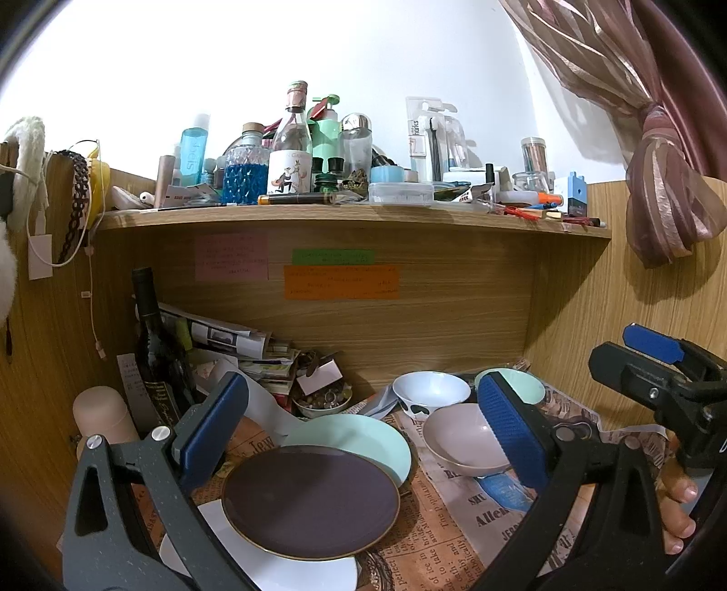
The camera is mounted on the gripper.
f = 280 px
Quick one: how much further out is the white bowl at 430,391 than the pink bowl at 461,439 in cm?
About 13.8 cm.
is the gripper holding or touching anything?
No, it looks empty
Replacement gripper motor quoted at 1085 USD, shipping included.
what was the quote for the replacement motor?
1085 USD
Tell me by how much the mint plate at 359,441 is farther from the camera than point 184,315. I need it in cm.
About 5.2 cm.
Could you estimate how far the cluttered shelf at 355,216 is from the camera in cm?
About 26.7 cm.
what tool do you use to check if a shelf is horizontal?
A spirit level
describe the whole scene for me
A wooden corner desk is covered with newspaper-print paper and has plates and bowls set out on it, with a dark bottle and a pile of papers at the back left. A curved shelf above is crowded with bottles, containers and small items. A tied satin-like curtain hangs at the upper right, and black gripper fingers with blue pads reach in from below.
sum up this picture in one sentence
A black gripper with blue pads faces plates and bowls on a paper-covered wooden desk beneath a cluttered shelf.
